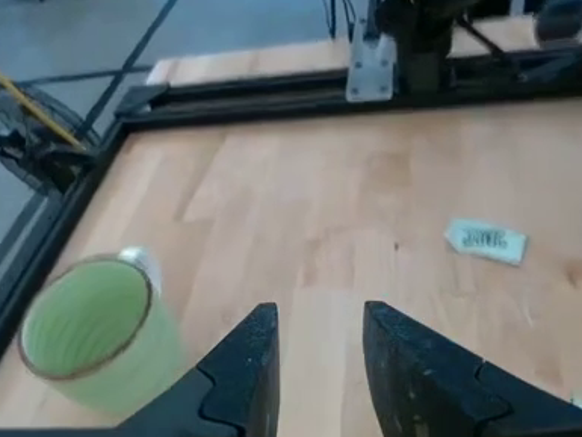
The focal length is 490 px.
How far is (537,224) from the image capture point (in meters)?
0.406

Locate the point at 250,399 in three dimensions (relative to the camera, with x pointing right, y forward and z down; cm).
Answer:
(-0.5, 6.3, 2.4)

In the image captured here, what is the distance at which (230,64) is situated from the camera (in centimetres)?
68.8

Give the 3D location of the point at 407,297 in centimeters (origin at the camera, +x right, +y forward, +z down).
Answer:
(9.0, 38.1, 6.1)

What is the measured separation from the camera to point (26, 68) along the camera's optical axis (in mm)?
3058

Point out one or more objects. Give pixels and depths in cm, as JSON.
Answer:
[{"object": "green mug", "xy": [86, 331], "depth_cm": 33.8}]

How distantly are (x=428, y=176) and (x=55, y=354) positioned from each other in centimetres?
34.9

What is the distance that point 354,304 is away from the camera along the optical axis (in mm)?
386

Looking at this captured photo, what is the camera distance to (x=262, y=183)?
1.666ft

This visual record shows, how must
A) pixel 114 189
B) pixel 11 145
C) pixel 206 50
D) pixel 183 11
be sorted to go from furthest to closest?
1. pixel 183 11
2. pixel 206 50
3. pixel 11 145
4. pixel 114 189

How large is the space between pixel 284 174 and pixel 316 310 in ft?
0.564

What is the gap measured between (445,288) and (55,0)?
4.389 meters

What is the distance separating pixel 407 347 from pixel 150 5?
12.257 ft

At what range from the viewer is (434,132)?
1.672 feet

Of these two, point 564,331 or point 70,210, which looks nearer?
point 564,331

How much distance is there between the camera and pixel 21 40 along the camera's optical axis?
11.244ft

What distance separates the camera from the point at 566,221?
0.402 meters

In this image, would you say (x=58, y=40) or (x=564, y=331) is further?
(x=58, y=40)
